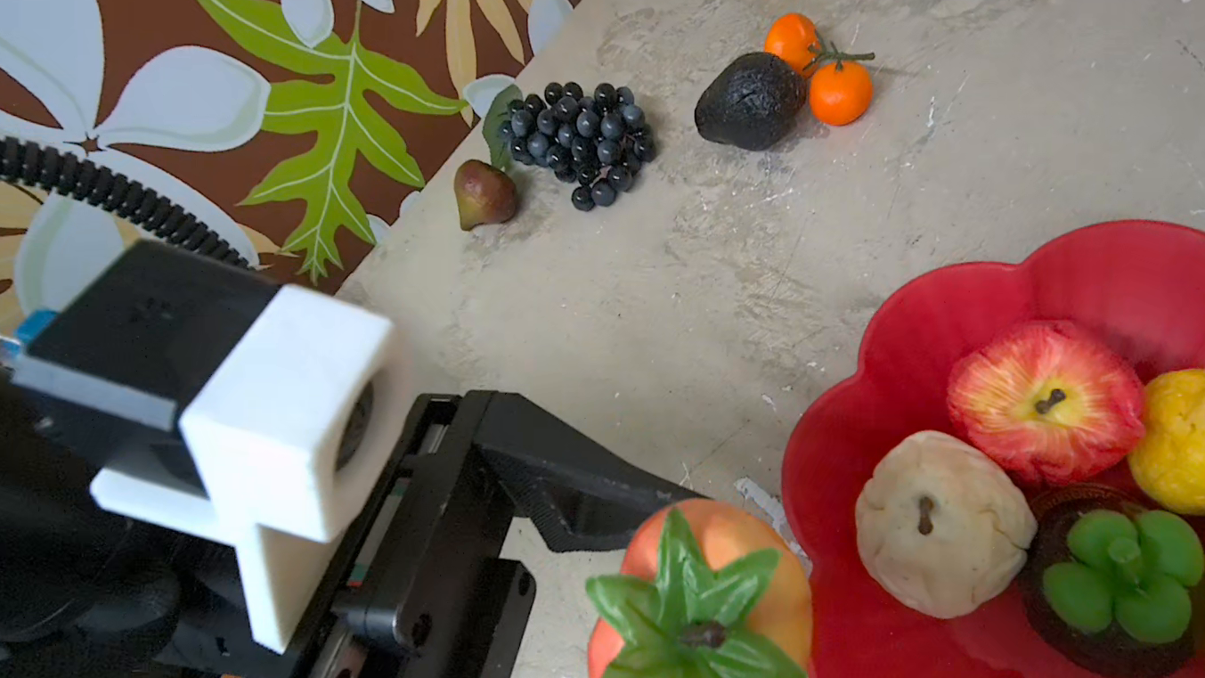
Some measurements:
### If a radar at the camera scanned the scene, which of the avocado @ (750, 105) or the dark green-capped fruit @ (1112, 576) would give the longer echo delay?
the avocado

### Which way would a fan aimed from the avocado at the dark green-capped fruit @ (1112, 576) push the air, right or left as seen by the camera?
right

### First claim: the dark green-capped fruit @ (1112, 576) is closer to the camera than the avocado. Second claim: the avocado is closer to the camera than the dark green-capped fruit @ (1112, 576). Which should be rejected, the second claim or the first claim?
the second claim

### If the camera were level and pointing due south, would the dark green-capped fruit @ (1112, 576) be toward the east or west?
west

